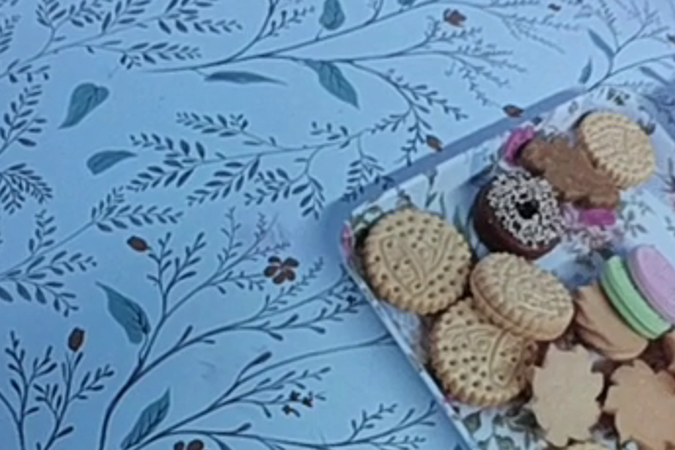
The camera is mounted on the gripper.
Width-wise, the golden cookie seen at (525, 300) comes in at 47 mm.
